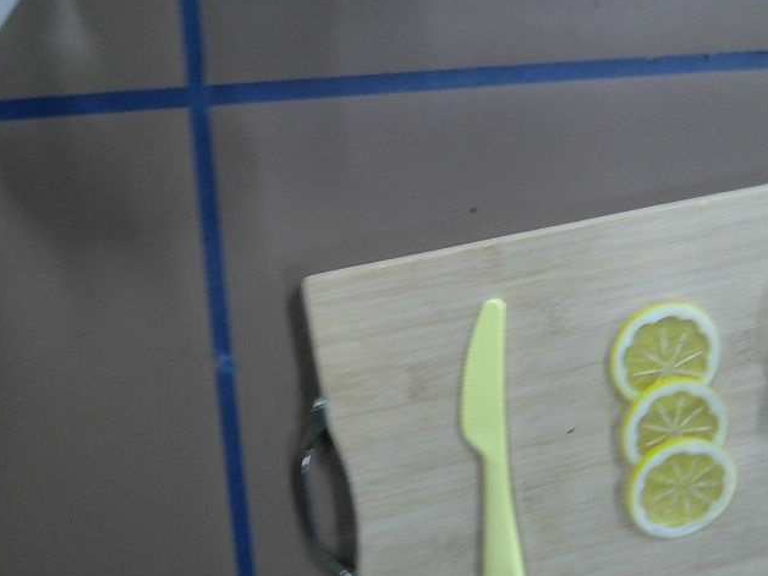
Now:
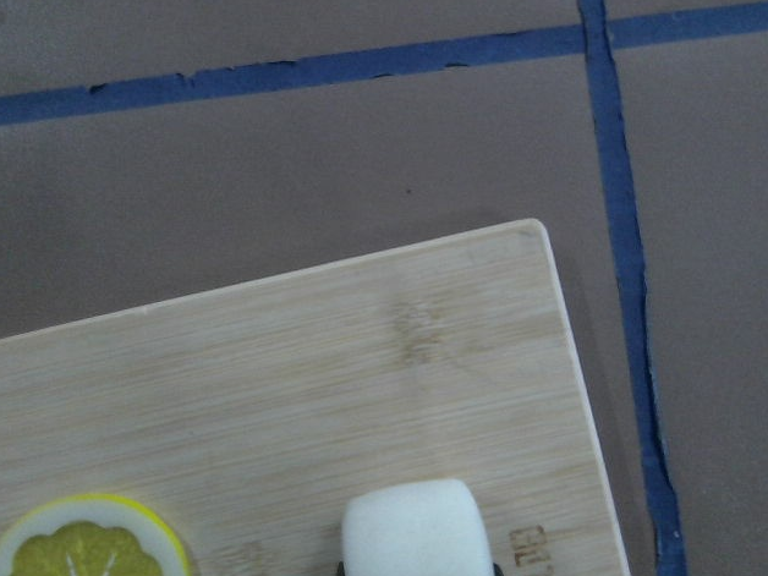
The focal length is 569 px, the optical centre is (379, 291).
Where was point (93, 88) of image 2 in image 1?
[653, 59]
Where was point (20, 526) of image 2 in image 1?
[636, 318]
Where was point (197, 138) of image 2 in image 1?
[717, 98]
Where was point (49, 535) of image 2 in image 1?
[652, 323]
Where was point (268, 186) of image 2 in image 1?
[754, 130]
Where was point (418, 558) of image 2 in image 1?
out of view
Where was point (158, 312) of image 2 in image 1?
[712, 203]
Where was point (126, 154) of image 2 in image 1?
[675, 105]
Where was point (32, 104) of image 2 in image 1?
[619, 67]
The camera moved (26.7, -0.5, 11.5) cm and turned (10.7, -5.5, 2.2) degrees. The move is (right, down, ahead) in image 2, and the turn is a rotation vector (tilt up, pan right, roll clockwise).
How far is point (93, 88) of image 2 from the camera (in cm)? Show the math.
Same point in image 1: (653, 59)
Lens distortion: small
Corrected for the turn = (653, 59) rotated by (-10.7, 5.5, -2.2) degrees = (698, 156)
Disparity in x = 698 - 93 = 605 px
Pixels from centre = 698 - 379 = 319 px
Depth = (focal length * move right - pixels from centre * move ahead) / disparity = (569 * 26.7 - 319 * 11.5) / 605 = (15192.3 - 3668.5) / 605 = 11523.8 / 605 = 19.0 cm
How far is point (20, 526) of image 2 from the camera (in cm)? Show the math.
Same point in image 1: (636, 318)
Lens distortion: small
Corrected for the turn = (636, 318) rotated by (-10.7, 5.5, -2.2) degrees = (716, 419)
Disparity in x = 716 - 20 = 696 px
Pixels from centre = 716 - 379 = 337 px
Depth = (focal length * move right - pixels from centre * move ahead) / disparity = (569 * 26.7 - 337 * 11.5) / 696 = (15192.3 - 3875.5) / 696 = 11316.8 / 696 = 16.3 cm
